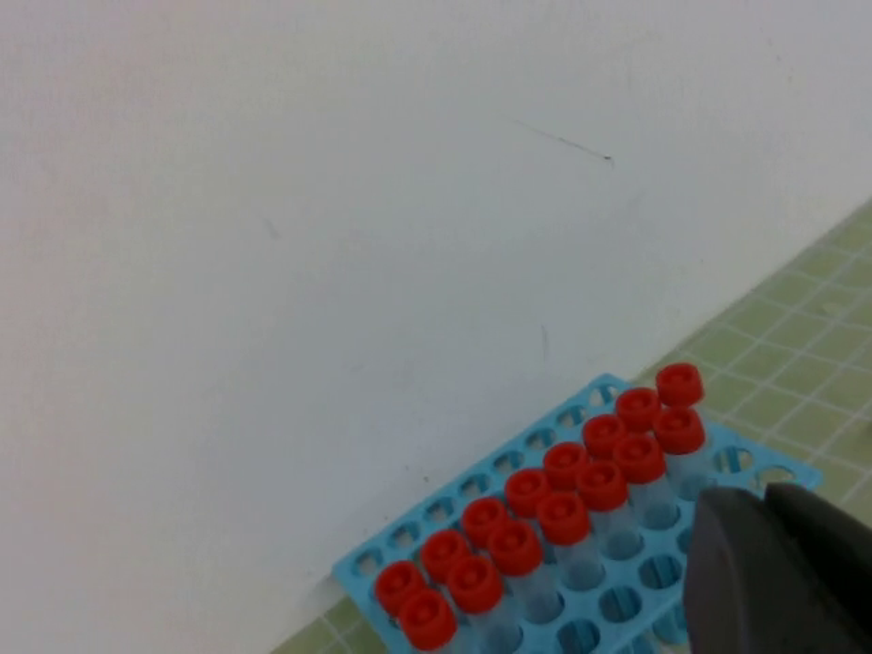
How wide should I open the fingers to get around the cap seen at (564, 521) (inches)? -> 1.1 inches
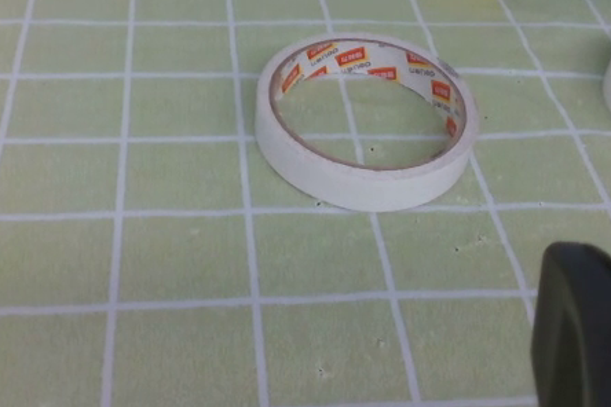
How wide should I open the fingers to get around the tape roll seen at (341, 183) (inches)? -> 3.9 inches
